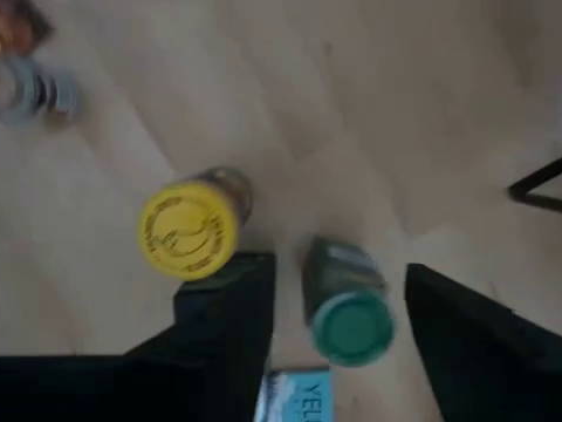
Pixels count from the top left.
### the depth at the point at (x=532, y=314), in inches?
about 12.0 in

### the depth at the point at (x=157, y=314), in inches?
about 12.2 in

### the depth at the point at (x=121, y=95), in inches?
about 11.1 in

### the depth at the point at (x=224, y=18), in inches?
about 10.6 in

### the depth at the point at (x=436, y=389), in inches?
about 3.3 in

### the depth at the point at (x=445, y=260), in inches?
about 11.7 in

